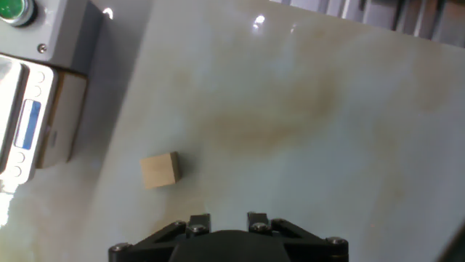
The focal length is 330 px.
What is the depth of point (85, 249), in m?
0.34
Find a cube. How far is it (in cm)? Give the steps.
Pixel: (160, 171)
Endpoints: (142, 174), (179, 166)
Apparent span = sqrt((179 - 142)^2 + (174 - 166)^2) = 38 px
True span ≈ 3.6 cm
Depth = focal length * true span / apparent span = 330 * 3.6 / 38 = 31.3 cm
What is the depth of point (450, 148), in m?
0.34
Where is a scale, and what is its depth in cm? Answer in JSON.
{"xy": [32, 119], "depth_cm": 27.6}
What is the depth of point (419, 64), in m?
0.34
